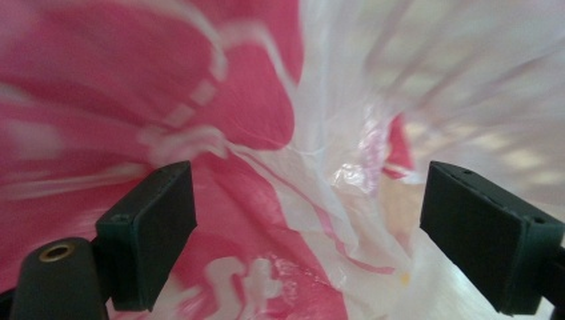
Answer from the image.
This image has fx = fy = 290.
Input: Can you tell how far the spot at pixel <524, 252> is from the camera? I need it in centimetres. Leave out the unit.
Output: 6.4
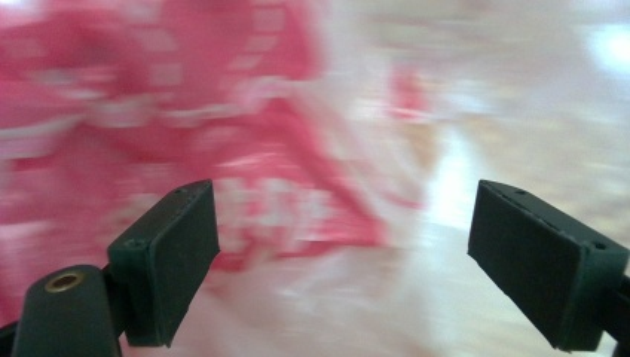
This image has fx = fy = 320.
Input: Can you tell how far the spot at pixel <173, 237> is from the camera? I need it in centimetres. Leave out the unit.
Output: 7.3
